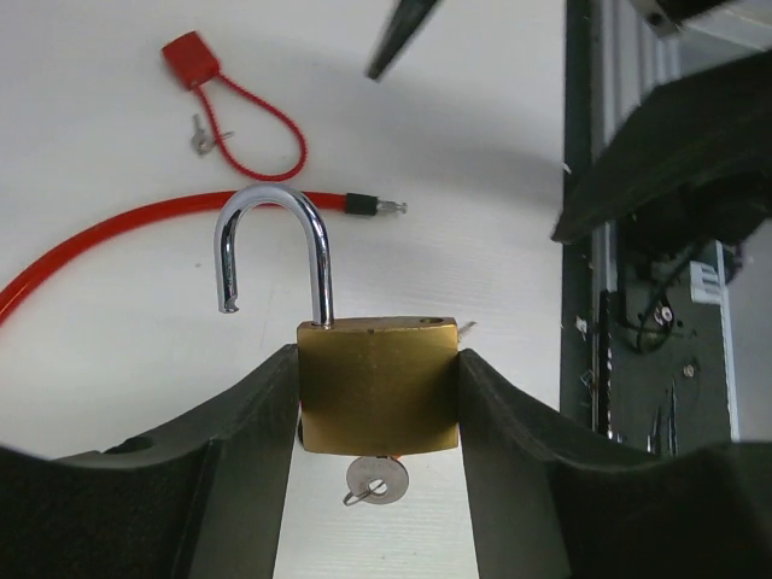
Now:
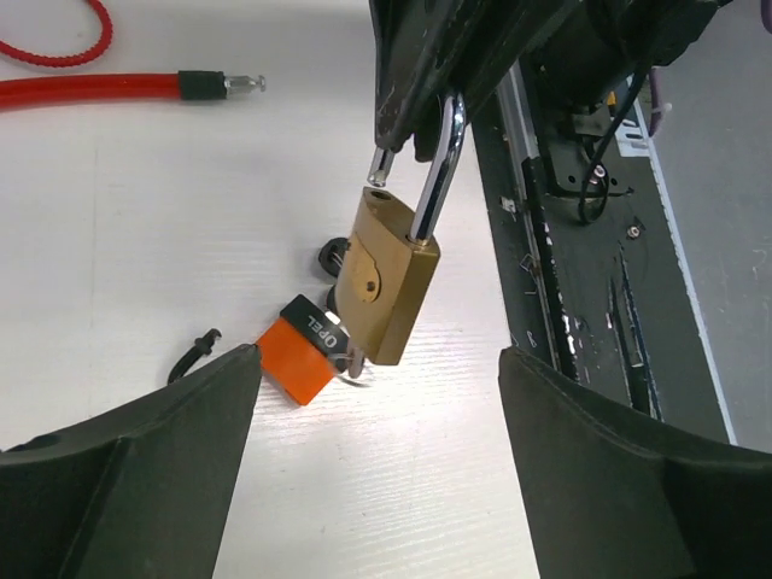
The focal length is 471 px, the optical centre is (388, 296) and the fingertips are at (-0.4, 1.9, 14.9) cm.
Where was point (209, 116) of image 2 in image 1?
[362, 226]
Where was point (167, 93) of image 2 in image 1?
[336, 207]
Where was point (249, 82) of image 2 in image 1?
[394, 206]
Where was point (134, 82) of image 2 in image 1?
[315, 197]
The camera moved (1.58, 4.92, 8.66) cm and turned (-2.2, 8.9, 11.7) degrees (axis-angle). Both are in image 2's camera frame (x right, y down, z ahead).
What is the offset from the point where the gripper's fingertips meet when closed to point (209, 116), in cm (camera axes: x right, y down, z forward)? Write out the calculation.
In image 1: (362, 226)
Lens distortion: small
Without the rotation = (362, 226) rotated by (2.2, -8.9, -11.7) degrees = (271, 220)
Disparity in y = 220 - 116 = 104 px
Pixels from centre = 220 - 296 = -76 px
Depth = (focal length * move down - pixels from centre * move ahead) / disparity = (471 * 4.92 - (-76) * 8.66) / 104 = (2317.32 - (-658.16)) / 104 = 2975.48 / 104 = 28.6 cm
Right of the camera ≈ -11.0 cm
Down from the camera ≈ -11.1 cm
From the fingertips = (right, down, depth) - fingertips = (-11.0, -11.1, 28.6) - (-0.4, 1.9, 14.9) = (-10.6, -13.0, 13.7) cm
Is that point where the fingertips would close? no
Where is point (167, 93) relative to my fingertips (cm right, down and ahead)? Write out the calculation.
In image 1: (336, 207)
Lens distortion: small
Without the rotation = (336, 207) rotated by (2.2, -8.9, -11.7) degrees = (240, 206)
Disparity in y = 206 - 93 = 113 px
Pixels from centre = 206 - 296 = -90 px
Depth = (focal length * move down - pixels from centre * move ahead) / disparity = (471 * 4.92 - (-90) * 8.66) / 113 = (2317.32 - (-779.4)) / 113 = 3096.72 / 113 = 27.4 cm
Right of the camera ≈ -13.1 cm
Down from the camera ≈ -12.0 cm
From the fingertips = (right, down, depth) - fingertips = (-13.1, -12.0, 27.4) - (-0.4, 1.9, 14.9) = (-12.7, -13.9, 12.5) cm
Is that point where the fingertips would close? no
